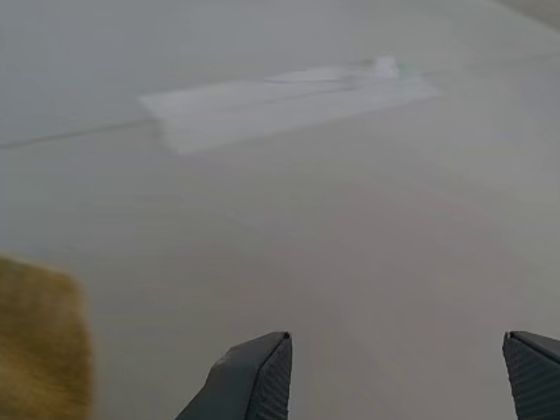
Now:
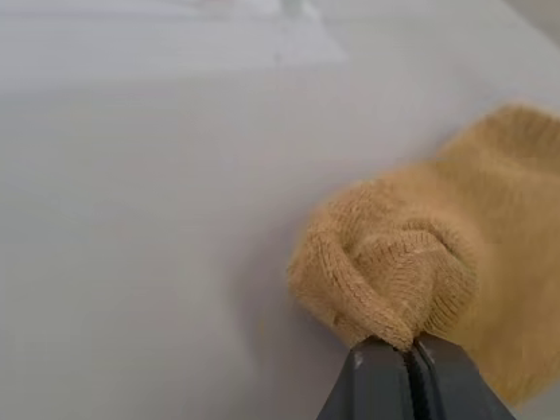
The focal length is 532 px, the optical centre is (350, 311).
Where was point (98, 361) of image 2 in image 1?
[357, 231]
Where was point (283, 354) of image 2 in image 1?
[444, 227]
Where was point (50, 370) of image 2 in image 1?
[338, 234]
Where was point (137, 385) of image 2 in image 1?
[376, 239]
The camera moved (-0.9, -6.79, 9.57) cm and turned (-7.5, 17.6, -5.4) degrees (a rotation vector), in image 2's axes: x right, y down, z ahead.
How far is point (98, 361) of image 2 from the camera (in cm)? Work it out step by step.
Match in image 1: (357, 231)
Lens distortion: small
Corrected for the turn = (357, 231) rotated by (7.5, -17.6, 5.4) degrees = (198, 145)
Parallax in y = 145 - 361 = -216 px
Pixels from centre = 145 - 311 = -166 px
Depth = (focal length · move down - pixels from centre · move ahead) / parallax = (532 · (-6.79) - (-166) · 9.57) / (-216) = (-3612.28 - (-1588.62)) / (-216) = -2023.66 / (-216) = 9.4 cm
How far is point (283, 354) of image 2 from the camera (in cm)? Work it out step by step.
Match in image 1: (444, 227)
Lens distortion: small
Corrected for the turn = (444, 227) rotated by (7.5, -17.6, 5.4) degrees = (291, 156)
Parallax in y = 156 - 354 = -198 px
Pixels from centre = 156 - 311 = -155 px
Depth = (focal length · move down - pixels from centre · move ahead) / parallax = (532 · (-6.79) - (-155) · 9.57) / (-198) = (-3612.28 - (-1483.35)) / (-198) = -2128.93 / (-198) = 10.8 cm
